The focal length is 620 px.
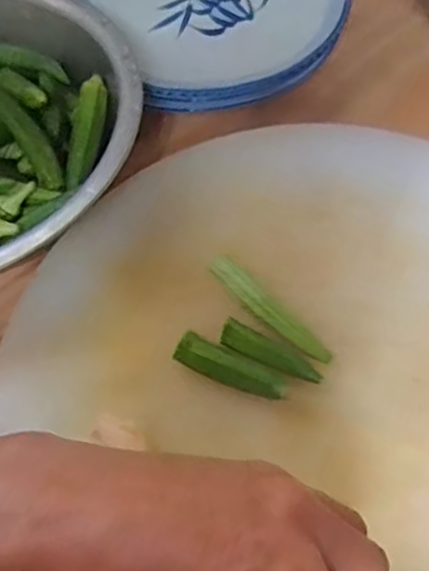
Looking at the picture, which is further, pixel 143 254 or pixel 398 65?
pixel 398 65

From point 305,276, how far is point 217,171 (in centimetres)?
9.8

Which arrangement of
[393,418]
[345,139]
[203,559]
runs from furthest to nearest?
[345,139] > [393,418] > [203,559]

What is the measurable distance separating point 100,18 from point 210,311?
243mm

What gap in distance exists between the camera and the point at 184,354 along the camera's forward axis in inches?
14.83

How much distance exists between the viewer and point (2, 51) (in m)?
0.52

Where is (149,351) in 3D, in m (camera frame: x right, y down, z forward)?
(-0.041, 0.041, 0.390)

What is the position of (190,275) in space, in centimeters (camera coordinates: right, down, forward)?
(-1.5, -0.7, 41.1)

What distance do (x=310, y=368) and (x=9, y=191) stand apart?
0.24 metres

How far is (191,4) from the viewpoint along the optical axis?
557 mm

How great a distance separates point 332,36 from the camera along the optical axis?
0.51 metres

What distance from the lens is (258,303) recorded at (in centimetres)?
39.3

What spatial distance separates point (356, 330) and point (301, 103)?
8.81 inches

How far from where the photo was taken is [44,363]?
0.39 m

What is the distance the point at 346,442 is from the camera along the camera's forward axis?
1.208 ft

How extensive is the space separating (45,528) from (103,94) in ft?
1.18

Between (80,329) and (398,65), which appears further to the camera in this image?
(398,65)

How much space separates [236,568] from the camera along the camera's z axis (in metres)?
0.20

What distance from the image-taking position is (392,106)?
533 mm

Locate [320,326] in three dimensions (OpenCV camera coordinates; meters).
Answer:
(0.070, 0.027, 0.405)

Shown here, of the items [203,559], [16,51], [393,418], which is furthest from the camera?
[16,51]

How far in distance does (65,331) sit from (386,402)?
0.20 metres

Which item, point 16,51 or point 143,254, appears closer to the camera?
point 143,254
